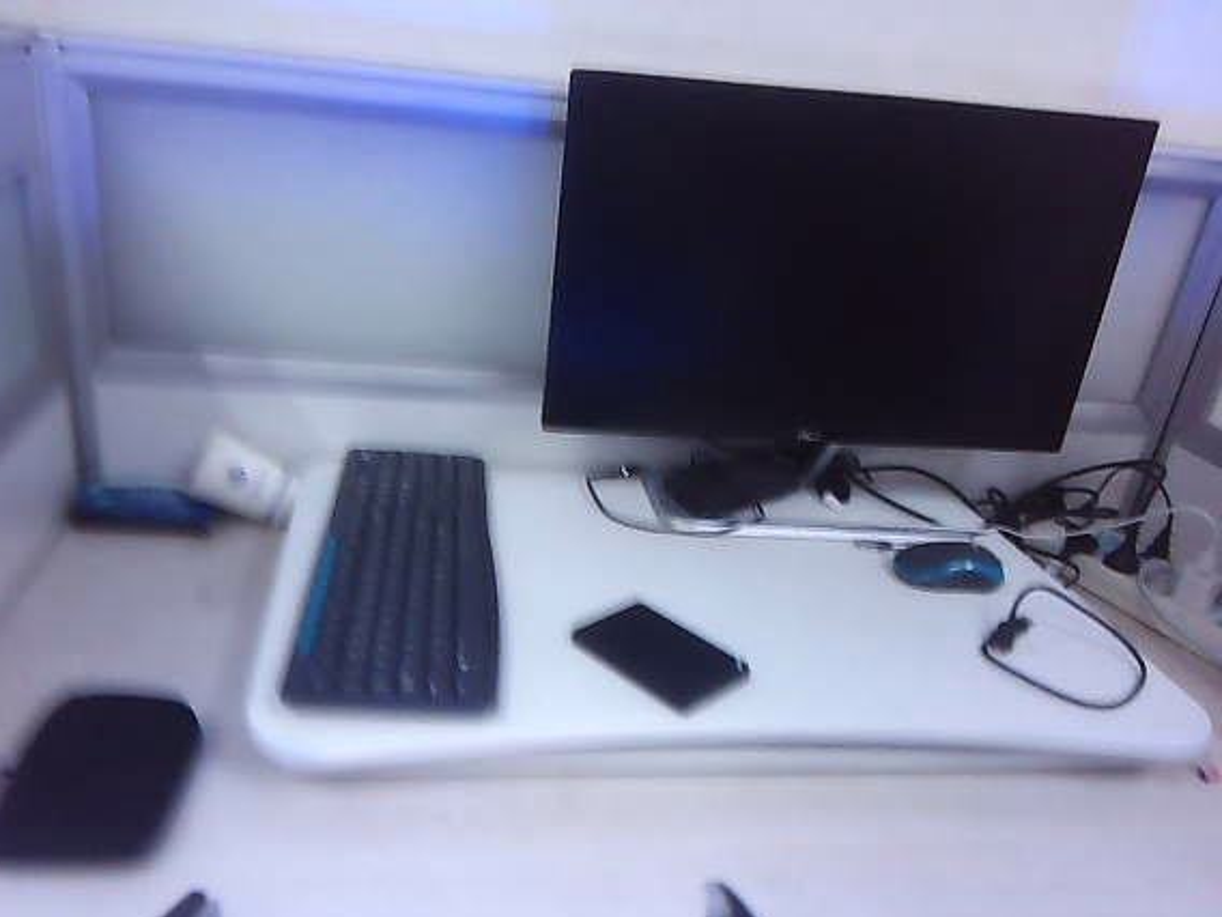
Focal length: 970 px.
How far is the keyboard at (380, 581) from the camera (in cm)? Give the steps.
Actual size ≈ 14.5 cm
Endpoints: (311, 578), (496, 587)
Size in the image = √((496 - 311)² + (587 - 578)²) = 185 px
Distance from the camera = focal length · actual size / size in the image = 970 · 14.5 / 185 = 76.0 cm
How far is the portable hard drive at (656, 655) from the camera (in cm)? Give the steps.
Actual size ≈ 11.6 cm
Endpoints: (597, 620), (721, 693)
Size in the image = √((721 - 597)² + (693 - 620)²) = 144 px
Distance from the camera = focal length · actual size / size in the image = 970 · 11.6 / 144 = 78.1 cm
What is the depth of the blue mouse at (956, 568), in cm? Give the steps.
Actual size ≈ 9.6 cm
Endpoints: (893, 568), (1003, 568)
Size in the image = 1003 - 893 = 110 px
Distance from the camera = focal length · actual size / size in the image = 970 · 9.6 / 110 = 84.7 cm
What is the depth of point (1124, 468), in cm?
114.7
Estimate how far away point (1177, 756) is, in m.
0.735
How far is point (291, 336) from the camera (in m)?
0.990
